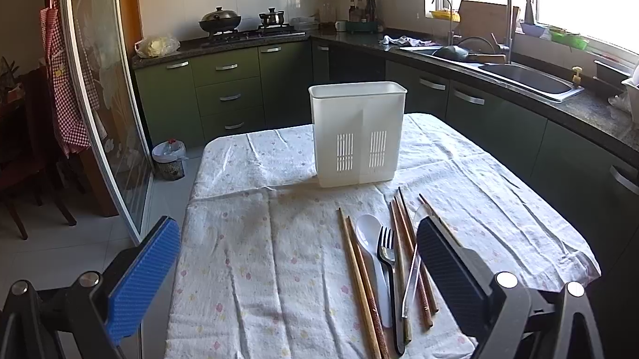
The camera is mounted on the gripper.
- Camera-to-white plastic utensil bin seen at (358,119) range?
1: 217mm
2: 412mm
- 2: 412mm
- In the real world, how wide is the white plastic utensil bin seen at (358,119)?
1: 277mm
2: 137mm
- 2: 137mm
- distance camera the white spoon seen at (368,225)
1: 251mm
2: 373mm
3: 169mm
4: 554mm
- 2: 373mm
